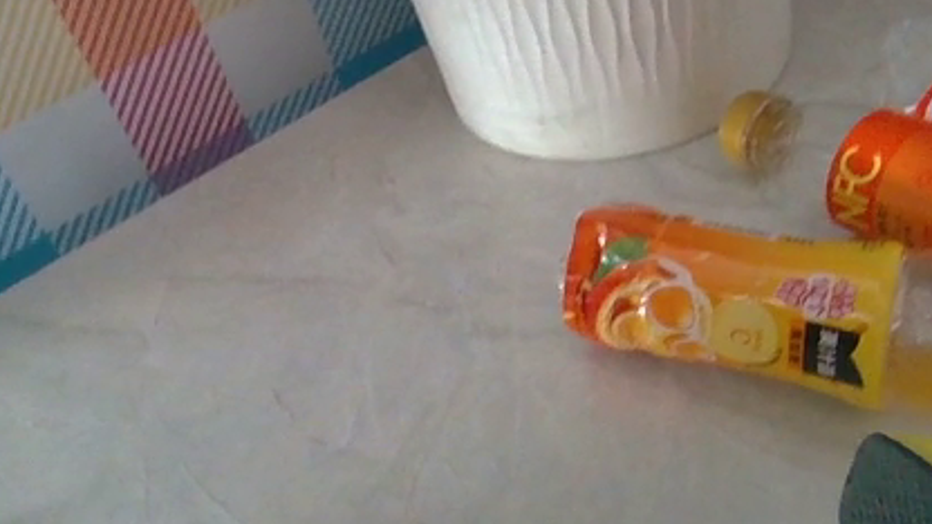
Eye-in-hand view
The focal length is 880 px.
### Any idea how wide the cap located at (756, 119) is? [inches]
1.1 inches

### which is deeper the cap located at (756, 119) or the small red-orange label located at (921, 184)
the cap

### Checking: how far is the small red-orange label located at (921, 184) from the cap located at (756, 119)? [inches]
3.7 inches

